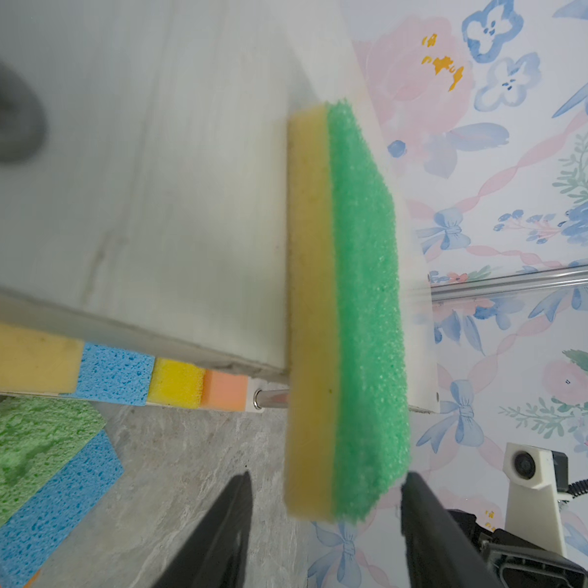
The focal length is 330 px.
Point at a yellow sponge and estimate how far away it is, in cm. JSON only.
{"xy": [175, 388], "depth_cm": 37.6}
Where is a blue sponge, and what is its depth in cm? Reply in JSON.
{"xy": [18, 548], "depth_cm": 27.3}
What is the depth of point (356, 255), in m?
0.10
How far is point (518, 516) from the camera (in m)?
0.28
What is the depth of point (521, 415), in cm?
73.3
